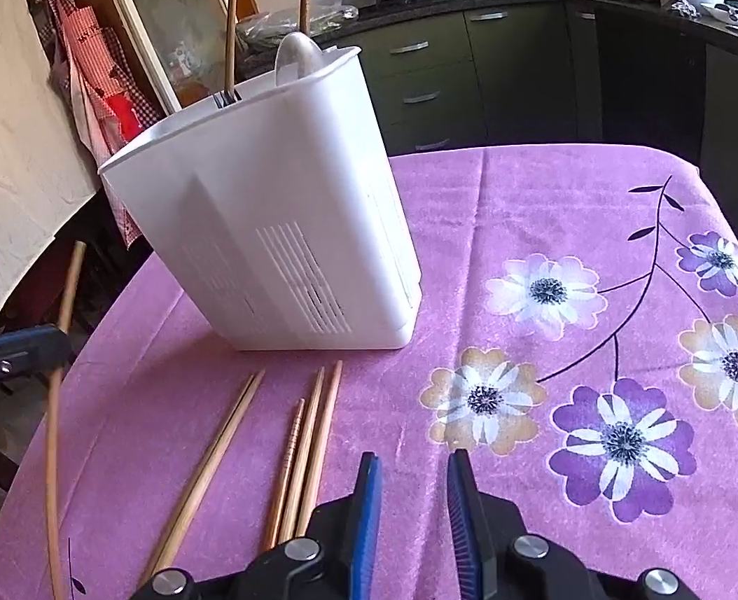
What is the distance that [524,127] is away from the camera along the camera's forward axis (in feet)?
5.423

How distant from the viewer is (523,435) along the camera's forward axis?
184mm

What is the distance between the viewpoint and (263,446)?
0.226 metres

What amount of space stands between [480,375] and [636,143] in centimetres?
130.7

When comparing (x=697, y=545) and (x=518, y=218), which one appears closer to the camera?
(x=697, y=545)

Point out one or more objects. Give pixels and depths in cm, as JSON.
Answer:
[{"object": "holder", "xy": [279, 216], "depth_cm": 19.1}, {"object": "loose chopsticks", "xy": [300, 454], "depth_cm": 20.9}]

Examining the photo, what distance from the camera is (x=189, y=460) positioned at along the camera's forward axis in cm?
23.6

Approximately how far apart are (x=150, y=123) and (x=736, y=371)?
1376 mm

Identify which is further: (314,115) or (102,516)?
(102,516)

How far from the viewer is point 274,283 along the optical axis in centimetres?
22.7

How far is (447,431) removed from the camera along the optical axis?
0.198m

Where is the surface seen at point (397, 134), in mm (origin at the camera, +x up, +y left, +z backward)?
(699, -106, -1723)

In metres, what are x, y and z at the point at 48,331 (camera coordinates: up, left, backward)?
(-0.008, 0.158, -0.169)

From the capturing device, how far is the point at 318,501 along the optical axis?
0.192 meters

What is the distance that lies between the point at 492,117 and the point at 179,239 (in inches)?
67.30

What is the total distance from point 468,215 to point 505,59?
150.4 cm

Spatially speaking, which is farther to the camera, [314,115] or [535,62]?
[535,62]

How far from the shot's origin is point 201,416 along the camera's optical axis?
0.259 m
